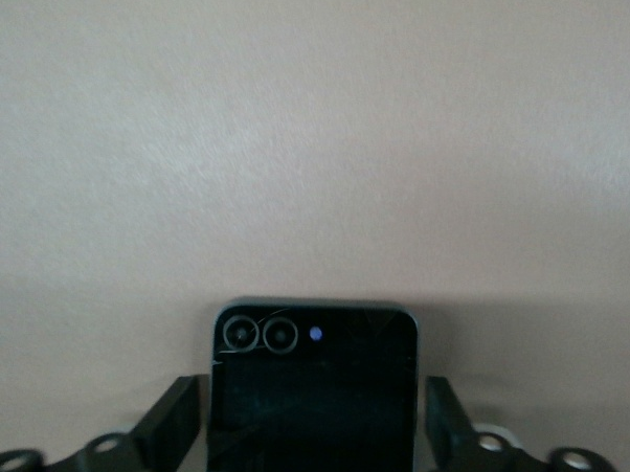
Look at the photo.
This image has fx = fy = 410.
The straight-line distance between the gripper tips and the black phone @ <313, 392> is 0.026 metres.
